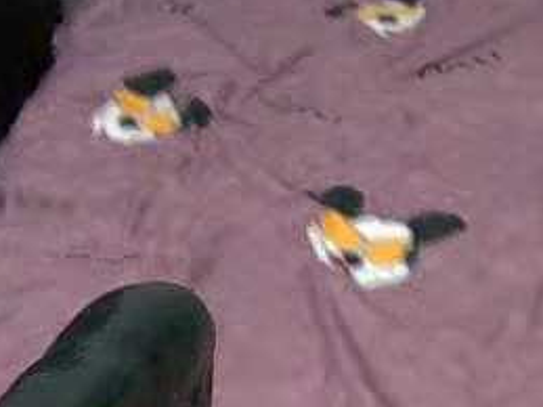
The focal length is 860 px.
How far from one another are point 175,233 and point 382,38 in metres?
0.405

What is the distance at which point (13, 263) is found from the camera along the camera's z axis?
724 mm

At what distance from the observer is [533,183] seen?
0.724 meters

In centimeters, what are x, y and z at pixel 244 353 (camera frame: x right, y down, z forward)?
(-1.8, 10.3, 59.0)

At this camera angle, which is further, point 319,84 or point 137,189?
point 319,84

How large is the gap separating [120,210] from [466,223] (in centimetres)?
29.8

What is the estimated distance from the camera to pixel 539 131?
0.792 meters

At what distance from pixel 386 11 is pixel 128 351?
3.343 feet

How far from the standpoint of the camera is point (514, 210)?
695 mm

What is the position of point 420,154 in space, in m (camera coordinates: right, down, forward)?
(0.138, -0.046, 0.792)

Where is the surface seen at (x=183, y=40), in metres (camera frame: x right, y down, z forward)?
(-0.097, -0.184, 1.039)

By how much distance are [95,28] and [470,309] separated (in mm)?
672

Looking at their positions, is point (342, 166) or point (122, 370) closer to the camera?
point (122, 370)

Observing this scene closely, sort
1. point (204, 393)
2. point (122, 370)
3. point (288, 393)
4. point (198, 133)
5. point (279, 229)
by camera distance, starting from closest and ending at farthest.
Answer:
point (122, 370) → point (204, 393) → point (288, 393) → point (279, 229) → point (198, 133)

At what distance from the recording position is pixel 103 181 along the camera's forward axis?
81.9cm

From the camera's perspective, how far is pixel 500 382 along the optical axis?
1.747ft

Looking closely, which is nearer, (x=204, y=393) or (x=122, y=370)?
(x=122, y=370)

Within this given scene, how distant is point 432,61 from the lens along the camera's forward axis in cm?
94.2

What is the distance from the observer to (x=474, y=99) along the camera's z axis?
860mm

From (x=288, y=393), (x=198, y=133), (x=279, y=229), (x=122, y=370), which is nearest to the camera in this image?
(x=122, y=370)

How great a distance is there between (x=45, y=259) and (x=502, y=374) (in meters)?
0.381

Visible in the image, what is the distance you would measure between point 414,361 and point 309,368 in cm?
7.0

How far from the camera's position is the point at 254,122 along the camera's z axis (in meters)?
0.878
